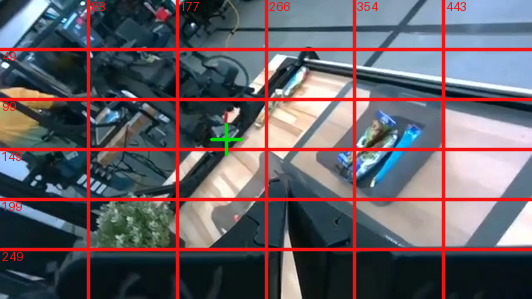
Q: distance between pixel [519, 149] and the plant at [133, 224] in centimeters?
68.9 cm.
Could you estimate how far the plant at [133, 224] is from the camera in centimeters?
56.7 cm.
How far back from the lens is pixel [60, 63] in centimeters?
370.3 cm.
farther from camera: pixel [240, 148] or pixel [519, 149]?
Pixel [240, 148].
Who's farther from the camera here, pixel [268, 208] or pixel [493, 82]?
Pixel [493, 82].
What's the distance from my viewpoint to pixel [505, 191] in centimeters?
37.4 cm.
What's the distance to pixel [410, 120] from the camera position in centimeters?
50.4 cm.
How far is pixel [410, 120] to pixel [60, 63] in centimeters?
458.4 cm.
